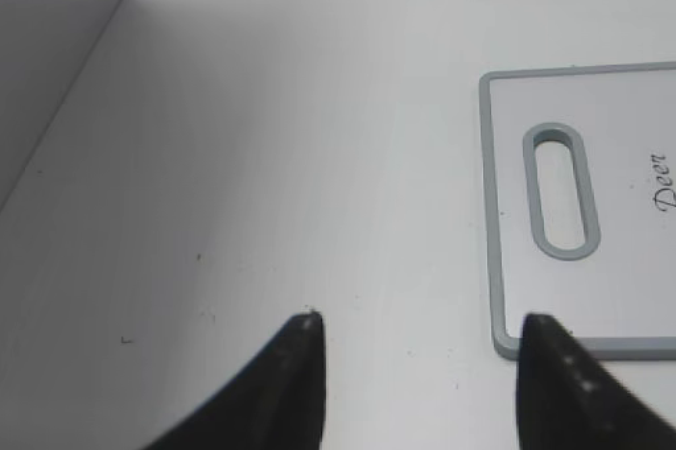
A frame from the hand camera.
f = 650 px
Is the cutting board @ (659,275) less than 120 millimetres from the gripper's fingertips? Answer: No
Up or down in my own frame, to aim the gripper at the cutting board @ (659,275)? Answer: Down
